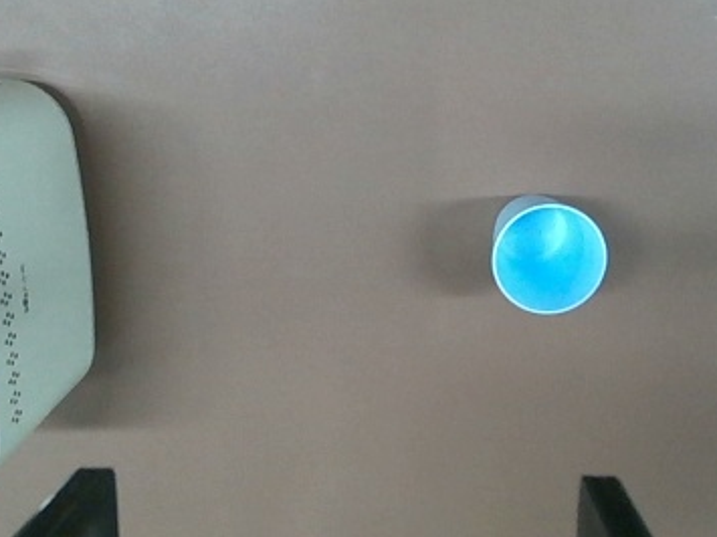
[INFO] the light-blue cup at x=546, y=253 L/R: right
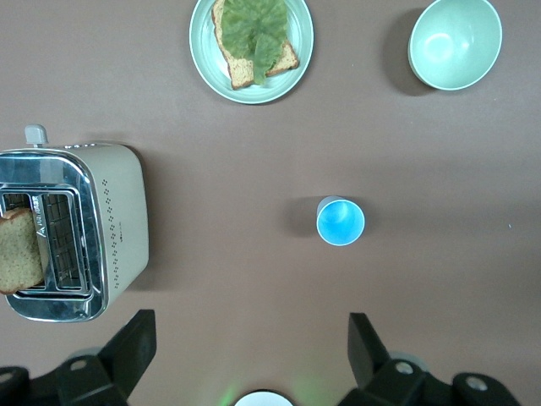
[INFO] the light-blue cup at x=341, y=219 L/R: right
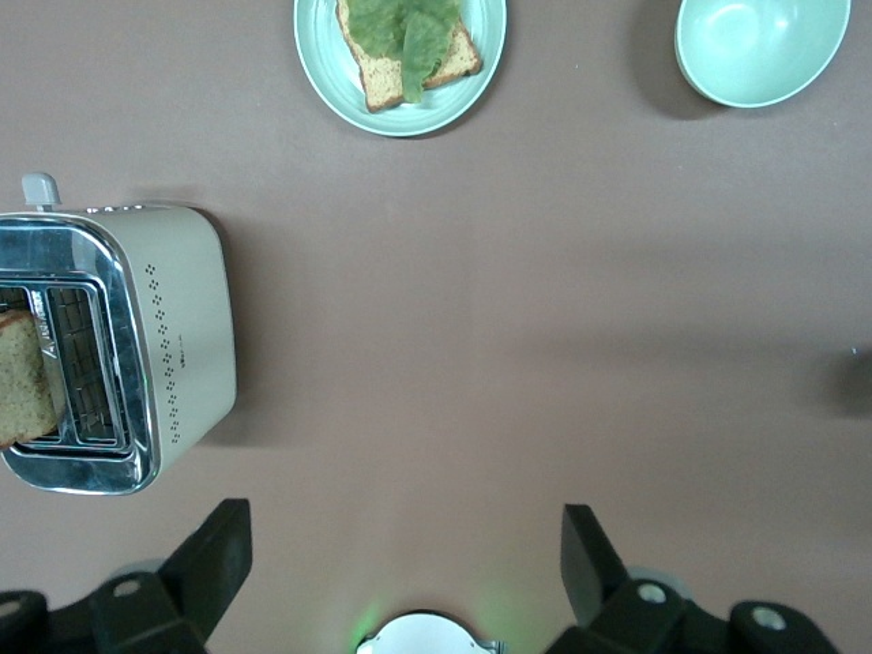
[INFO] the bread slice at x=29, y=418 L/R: left
